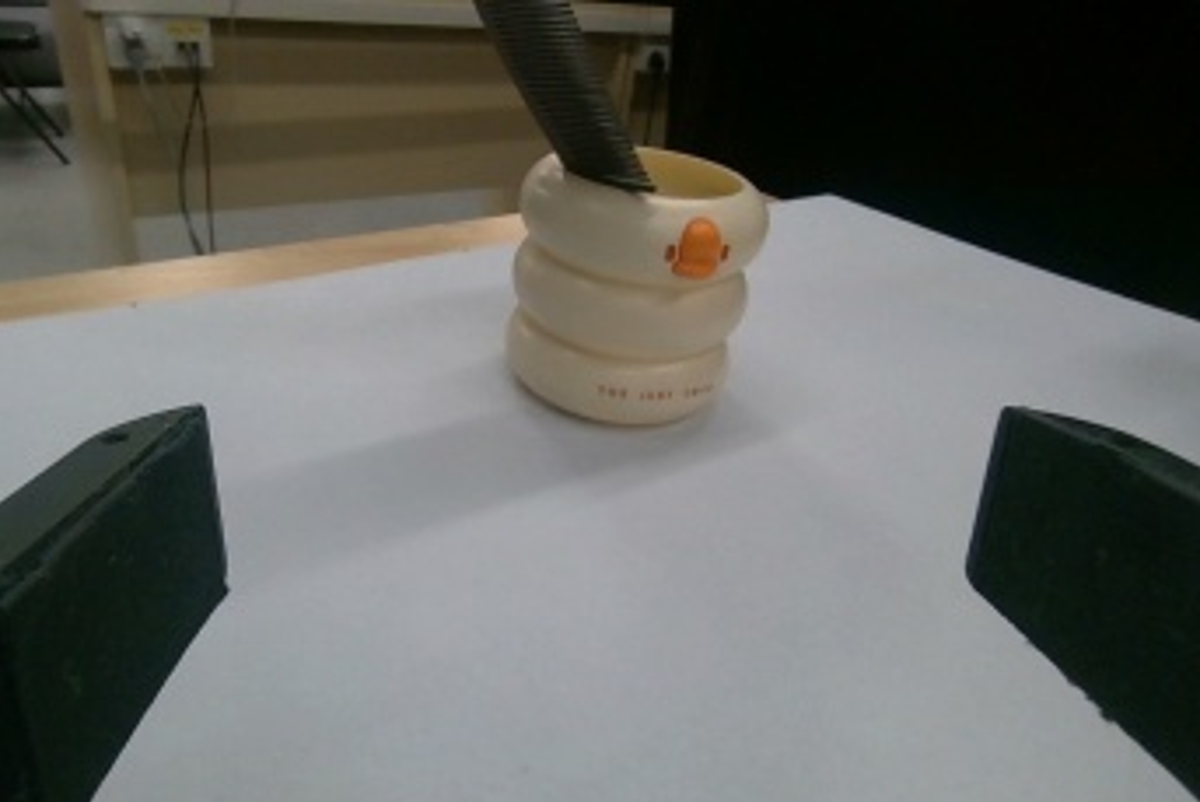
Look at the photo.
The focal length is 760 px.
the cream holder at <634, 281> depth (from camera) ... 29 cm
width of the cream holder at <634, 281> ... 9 cm
